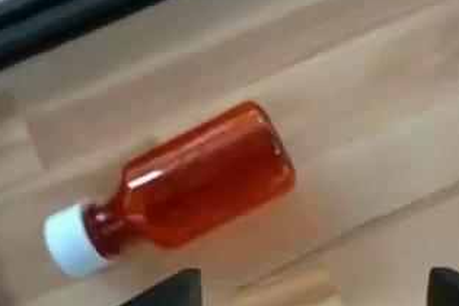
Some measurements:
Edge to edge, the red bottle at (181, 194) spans 1.7 inches.
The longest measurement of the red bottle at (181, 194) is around 4.2 inches.
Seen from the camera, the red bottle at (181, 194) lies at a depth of 7.8 inches.
